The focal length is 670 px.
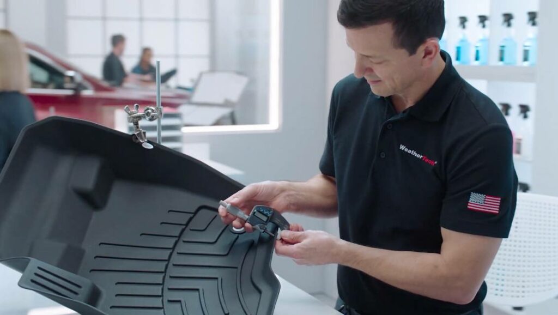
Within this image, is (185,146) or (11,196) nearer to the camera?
(11,196)

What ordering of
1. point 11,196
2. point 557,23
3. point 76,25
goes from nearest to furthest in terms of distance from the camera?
point 11,196
point 557,23
point 76,25

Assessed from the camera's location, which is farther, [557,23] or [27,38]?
[27,38]

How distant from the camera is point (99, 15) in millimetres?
3465

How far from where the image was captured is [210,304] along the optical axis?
1245 mm

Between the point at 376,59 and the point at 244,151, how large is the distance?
2.41 m

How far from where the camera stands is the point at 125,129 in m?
3.52

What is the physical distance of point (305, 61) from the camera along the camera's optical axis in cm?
377

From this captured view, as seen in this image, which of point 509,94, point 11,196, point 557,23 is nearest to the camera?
point 11,196

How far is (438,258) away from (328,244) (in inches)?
8.4

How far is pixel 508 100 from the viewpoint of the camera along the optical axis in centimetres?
283

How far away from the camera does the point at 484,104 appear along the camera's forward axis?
1.33 meters

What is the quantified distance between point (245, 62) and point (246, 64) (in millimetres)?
11

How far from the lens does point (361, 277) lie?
1.50 metres

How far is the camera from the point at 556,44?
7.79 ft

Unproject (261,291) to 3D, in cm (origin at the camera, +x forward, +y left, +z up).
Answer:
(125, 3, -25)

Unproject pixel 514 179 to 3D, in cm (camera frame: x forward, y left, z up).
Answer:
(137, -48, -4)

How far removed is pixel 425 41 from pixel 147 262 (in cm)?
69

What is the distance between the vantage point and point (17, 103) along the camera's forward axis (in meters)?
3.08

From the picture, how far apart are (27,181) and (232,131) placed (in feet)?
7.95

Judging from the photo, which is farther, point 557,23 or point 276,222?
point 557,23

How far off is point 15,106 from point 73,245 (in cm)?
199

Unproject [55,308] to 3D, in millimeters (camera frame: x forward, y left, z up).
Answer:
(1358, 452, -306)
